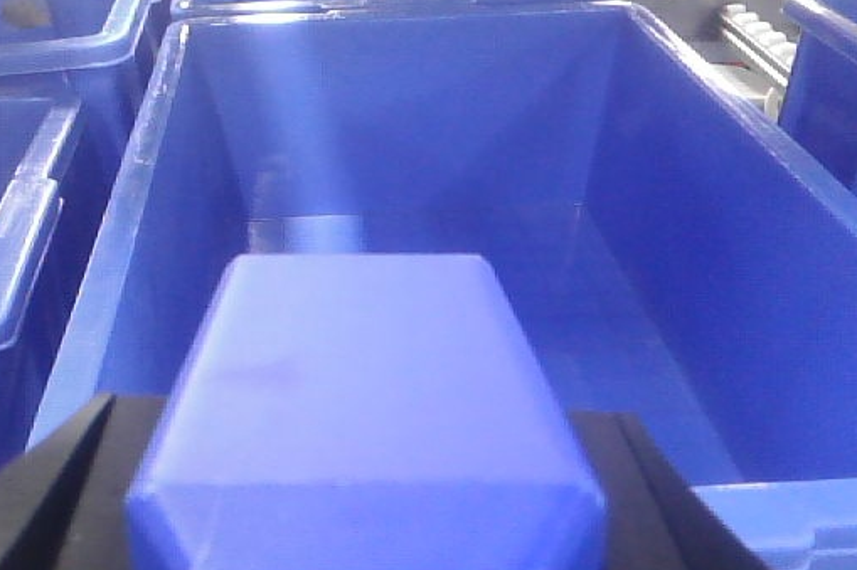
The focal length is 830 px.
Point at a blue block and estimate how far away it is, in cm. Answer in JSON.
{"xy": [359, 419], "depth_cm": 8.6}
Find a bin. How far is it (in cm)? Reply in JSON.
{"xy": [694, 234], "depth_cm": 51.9}
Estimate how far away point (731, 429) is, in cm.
48.2
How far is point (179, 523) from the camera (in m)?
0.070
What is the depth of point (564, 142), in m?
0.676
